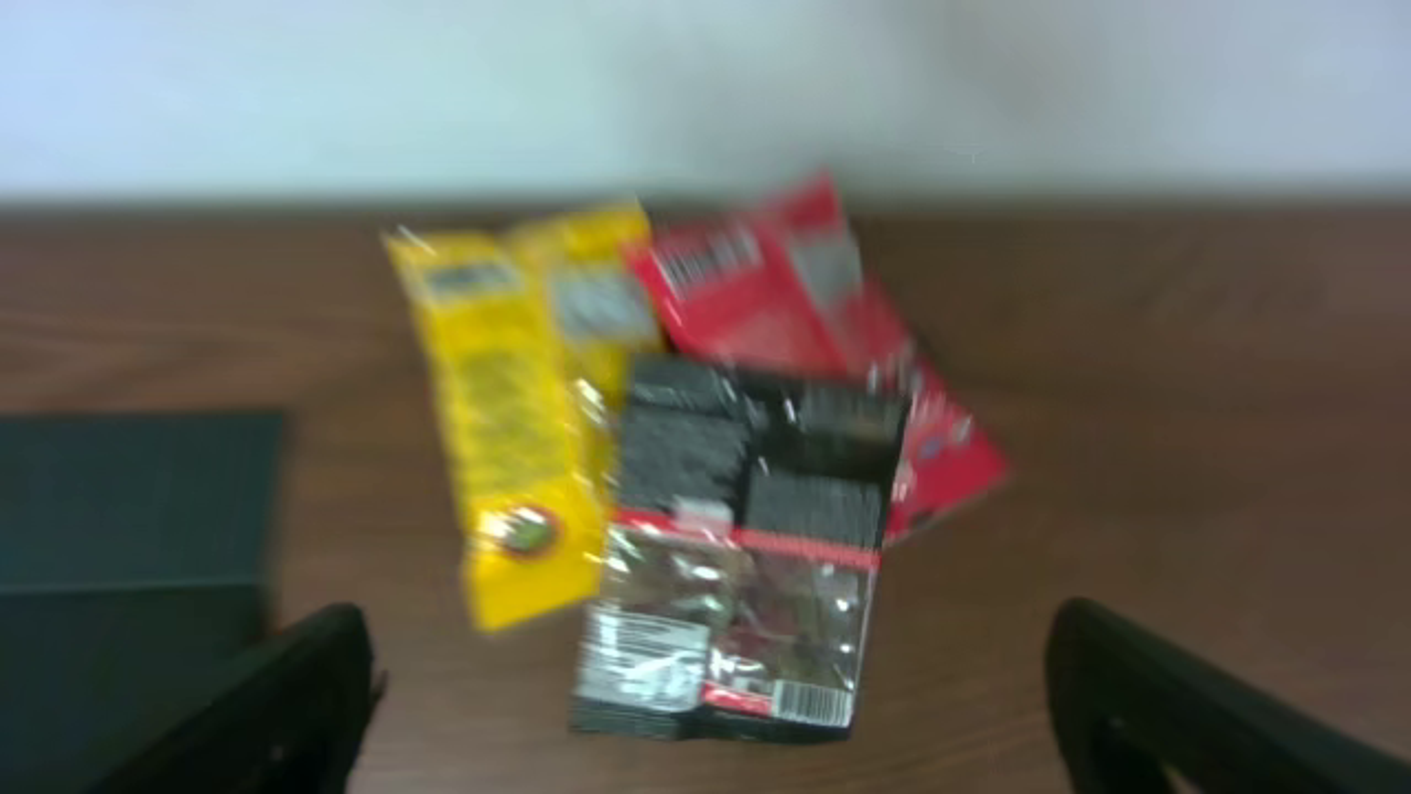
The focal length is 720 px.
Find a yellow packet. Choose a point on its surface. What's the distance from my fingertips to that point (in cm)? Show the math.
Where the fingertips would meet: at (697, 656), depth ≈ 9.5 cm
Yellow packet: at (508, 404), depth ≈ 30.3 cm
Ahead = object depth - fingertip depth = 30.3 - 9.5 = 20.8 cm
Right of the fingertips ≈ -8.0 cm
Down from the fingertips ≈ -3.0 cm
Straight-line distance = √(ahead² + right² + down²) = √(20.8² + (-8.0)² + (-3.0)²) = 22.5 cm
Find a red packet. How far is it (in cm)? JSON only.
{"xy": [766, 298], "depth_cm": 31.9}
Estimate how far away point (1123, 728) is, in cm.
7.6
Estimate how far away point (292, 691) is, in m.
0.078
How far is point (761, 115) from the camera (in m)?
0.319
